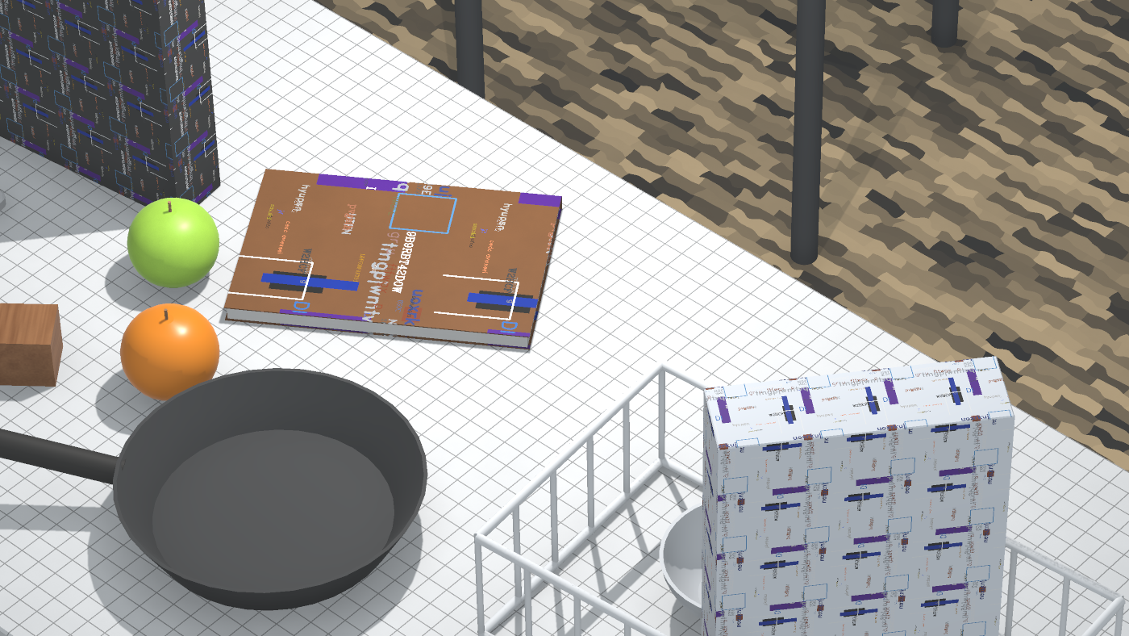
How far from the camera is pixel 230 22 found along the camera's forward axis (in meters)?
3.969

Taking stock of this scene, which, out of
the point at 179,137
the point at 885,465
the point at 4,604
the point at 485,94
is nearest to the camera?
the point at 885,465

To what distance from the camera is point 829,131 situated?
4.880 meters

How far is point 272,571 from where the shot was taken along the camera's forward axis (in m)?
3.490

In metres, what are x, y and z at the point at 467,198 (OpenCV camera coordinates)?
(-0.080, -0.098, 3.779)

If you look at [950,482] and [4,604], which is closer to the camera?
[950,482]

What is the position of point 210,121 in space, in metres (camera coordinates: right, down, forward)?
(-0.289, -0.160, 3.760)

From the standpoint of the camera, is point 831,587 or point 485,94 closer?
point 831,587

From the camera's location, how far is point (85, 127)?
378.1cm

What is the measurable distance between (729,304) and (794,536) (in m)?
0.509

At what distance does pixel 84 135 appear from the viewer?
12.431 ft

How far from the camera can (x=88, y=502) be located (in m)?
3.552

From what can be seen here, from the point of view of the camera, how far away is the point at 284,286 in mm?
3705

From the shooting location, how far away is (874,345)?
366.6 cm

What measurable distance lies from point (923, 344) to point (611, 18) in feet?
1.978

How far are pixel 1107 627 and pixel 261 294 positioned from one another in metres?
0.741

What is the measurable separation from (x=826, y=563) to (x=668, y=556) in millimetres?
235
